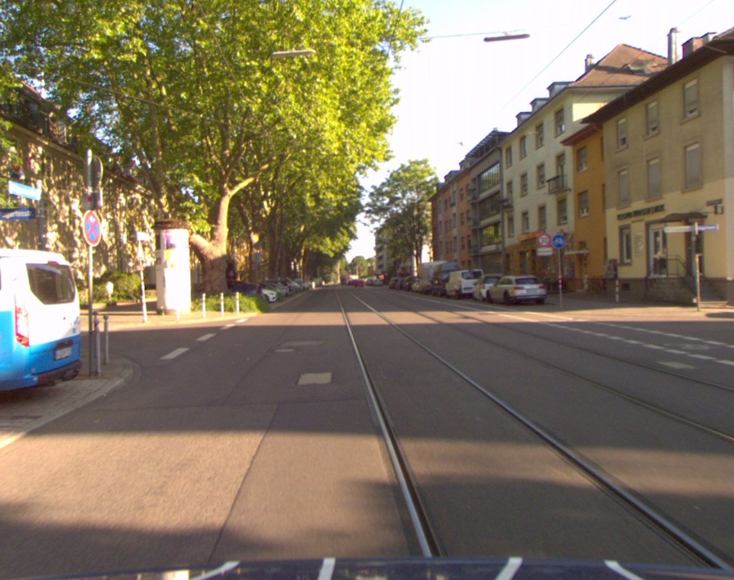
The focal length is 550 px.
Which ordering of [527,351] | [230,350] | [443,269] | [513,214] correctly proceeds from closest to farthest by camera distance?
1. [527,351]
2. [230,350]
3. [443,269]
4. [513,214]

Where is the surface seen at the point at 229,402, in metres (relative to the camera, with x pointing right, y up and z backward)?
(-1.97, -1.58, -7.66)

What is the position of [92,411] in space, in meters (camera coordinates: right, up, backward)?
(-3.89, -1.70, -7.48)

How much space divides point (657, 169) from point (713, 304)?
299 inches

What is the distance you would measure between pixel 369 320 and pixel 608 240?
16.7 meters

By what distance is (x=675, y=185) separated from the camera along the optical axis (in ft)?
81.7

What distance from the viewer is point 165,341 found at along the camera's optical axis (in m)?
14.6

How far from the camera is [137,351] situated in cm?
1276

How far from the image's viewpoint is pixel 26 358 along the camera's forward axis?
6.54 metres

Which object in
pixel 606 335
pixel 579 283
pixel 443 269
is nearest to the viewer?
pixel 606 335

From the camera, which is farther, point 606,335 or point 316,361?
point 606,335

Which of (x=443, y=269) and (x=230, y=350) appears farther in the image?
(x=443, y=269)

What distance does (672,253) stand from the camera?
2537cm

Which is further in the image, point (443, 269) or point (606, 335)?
point (443, 269)

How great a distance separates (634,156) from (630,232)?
148 inches

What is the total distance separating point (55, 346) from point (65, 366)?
49 centimetres

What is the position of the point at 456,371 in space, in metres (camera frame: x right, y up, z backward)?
(1.50, -1.41, -9.64)

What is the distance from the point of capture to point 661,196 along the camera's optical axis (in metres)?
25.8

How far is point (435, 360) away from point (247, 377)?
367 centimetres

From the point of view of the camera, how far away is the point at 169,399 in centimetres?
794

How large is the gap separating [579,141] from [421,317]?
2063cm

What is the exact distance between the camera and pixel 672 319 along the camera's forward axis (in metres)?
19.4

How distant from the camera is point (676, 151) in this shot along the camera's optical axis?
24.8 m
